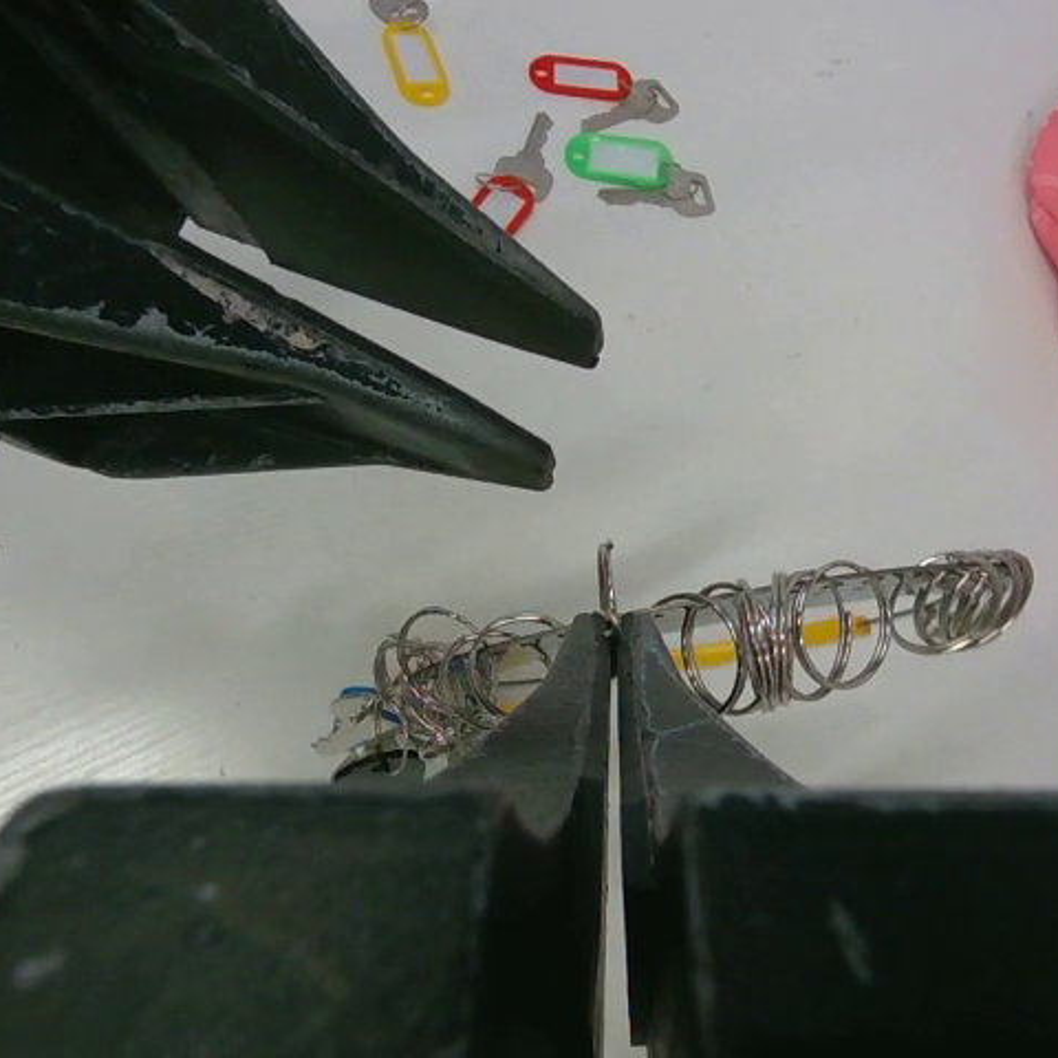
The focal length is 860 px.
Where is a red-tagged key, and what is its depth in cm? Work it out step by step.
Pixel: (563, 76)
Endpoints: (529, 70), (632, 84)
Span in pixels = √((632 - 529)² + (84 - 70)²) = 104 px
Physical span ≈ 4.8 cm
Distance from the camera = focal length × physical span / span in pixels = 860 × 4.8 / 104 = 39.7 cm
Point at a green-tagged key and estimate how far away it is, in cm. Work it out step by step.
Pixel: (607, 159)
Endpoints: (564, 154), (672, 167)
Span in pixels = √((672 - 564)² + (167 - 154)²) = 109 px
Physical span ≈ 4.8 cm
Distance from the camera = focal length × physical span / span in pixels = 860 × 4.8 / 109 = 37.9 cm
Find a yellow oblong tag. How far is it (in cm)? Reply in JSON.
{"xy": [415, 60], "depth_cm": 37.9}
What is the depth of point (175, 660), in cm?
25.9
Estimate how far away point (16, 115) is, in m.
0.107
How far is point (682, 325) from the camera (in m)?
0.353
